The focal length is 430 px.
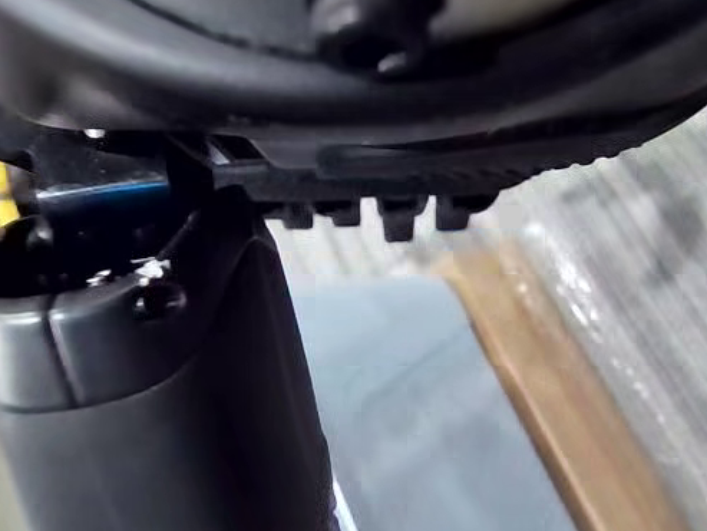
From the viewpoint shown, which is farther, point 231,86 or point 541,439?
point 541,439

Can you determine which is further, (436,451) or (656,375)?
(656,375)

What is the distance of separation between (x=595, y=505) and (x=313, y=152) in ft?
2.141

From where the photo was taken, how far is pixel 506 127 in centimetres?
6.4

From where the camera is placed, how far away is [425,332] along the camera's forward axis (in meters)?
0.443

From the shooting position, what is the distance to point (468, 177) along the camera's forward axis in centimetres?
7.7

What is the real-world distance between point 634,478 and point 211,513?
0.747 m

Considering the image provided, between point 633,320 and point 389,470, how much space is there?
485 mm

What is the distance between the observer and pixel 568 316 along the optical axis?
2.184 feet

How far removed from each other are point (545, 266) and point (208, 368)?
68.2 cm

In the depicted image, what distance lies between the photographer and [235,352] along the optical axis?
66mm

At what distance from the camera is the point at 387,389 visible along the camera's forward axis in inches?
14.26

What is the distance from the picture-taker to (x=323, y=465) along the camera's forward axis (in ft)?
0.292

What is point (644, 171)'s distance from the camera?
0.584m

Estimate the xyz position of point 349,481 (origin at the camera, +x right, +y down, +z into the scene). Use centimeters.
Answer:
(-0.3, 14.2, 29.0)

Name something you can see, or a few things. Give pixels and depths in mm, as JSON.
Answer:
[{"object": "grey bin", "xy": [430, 409], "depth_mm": 402}]

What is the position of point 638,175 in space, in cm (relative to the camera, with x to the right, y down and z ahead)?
(36.9, -11.7, 58.8)

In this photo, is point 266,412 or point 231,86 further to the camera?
point 266,412
